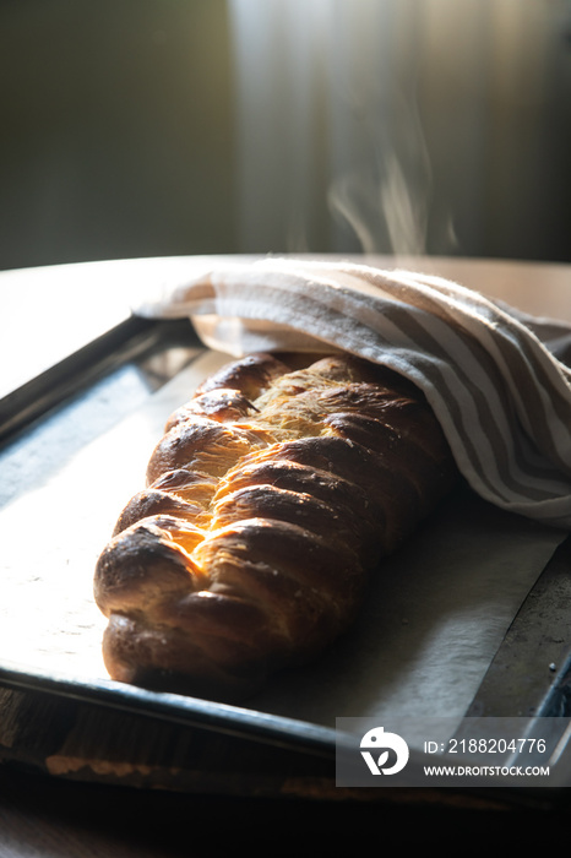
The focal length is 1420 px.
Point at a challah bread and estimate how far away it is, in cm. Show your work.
Pixel: (266, 521)
Endpoints: (117, 678), (401, 379)
Size in the image = √((401 − 117)² + (678 − 379)²) = 412 px
Real size ≈ 24.0 cm
Distance = focal length × real size / size in the image = 1420 × 24.0 / 412 = 82.7 cm
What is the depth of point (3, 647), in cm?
82.0
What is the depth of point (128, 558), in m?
0.78
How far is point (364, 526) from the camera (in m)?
0.85
